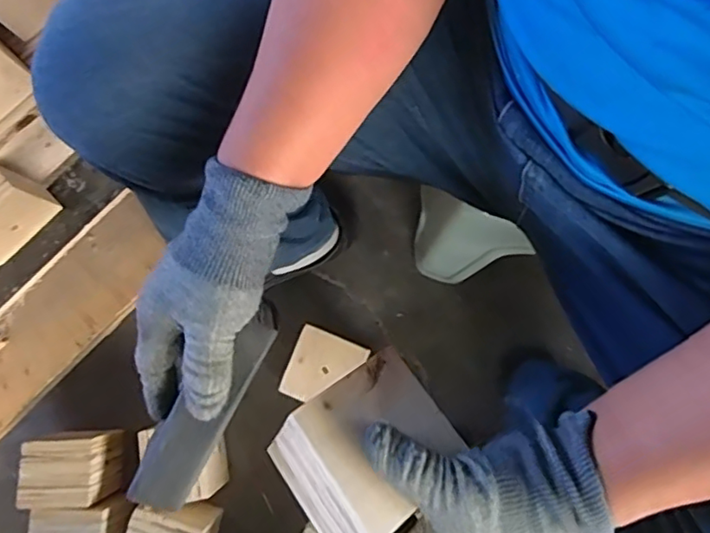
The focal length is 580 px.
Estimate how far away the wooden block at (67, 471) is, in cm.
77.4
